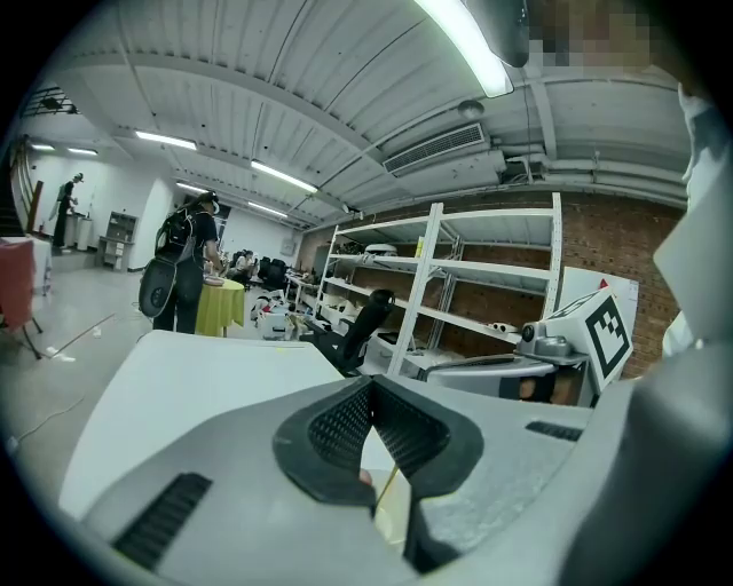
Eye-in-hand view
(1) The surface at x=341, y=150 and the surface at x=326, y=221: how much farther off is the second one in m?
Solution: 2.90 m.
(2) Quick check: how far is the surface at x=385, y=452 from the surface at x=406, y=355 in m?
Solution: 1.27 m.
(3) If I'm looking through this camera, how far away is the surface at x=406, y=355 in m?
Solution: 1.49 m.
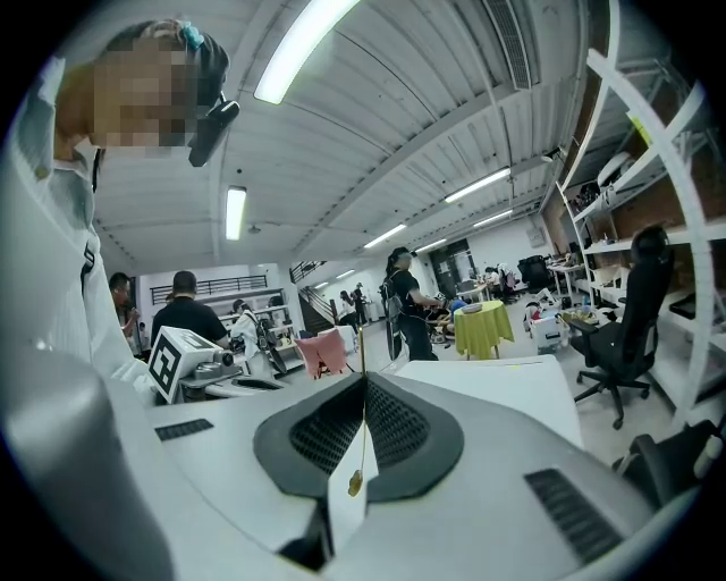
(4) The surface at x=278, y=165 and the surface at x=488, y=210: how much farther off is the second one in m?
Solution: 2.47 m.
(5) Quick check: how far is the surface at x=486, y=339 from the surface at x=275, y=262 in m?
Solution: 4.50 m.
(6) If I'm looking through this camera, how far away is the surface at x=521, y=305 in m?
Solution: 3.34 m.
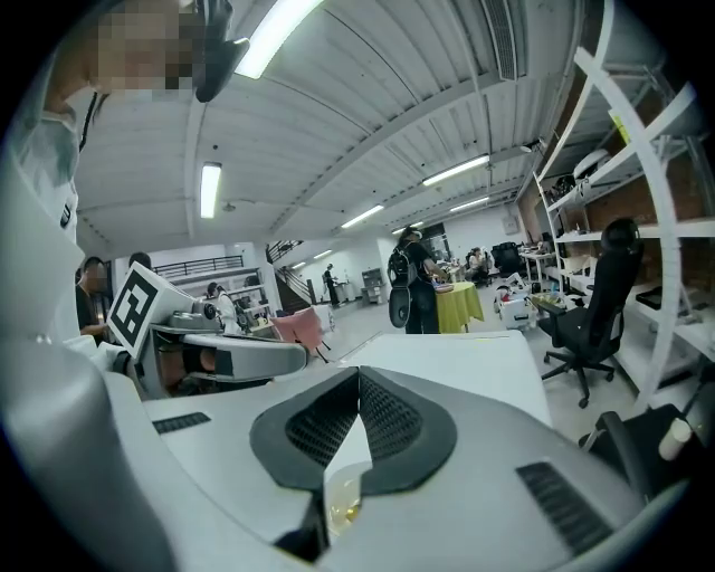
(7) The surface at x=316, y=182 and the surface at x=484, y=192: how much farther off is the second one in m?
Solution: 1.26 m.
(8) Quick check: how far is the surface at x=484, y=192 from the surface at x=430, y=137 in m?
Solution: 3.23 m.
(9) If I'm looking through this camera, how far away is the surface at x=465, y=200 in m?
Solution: 4.22 m.
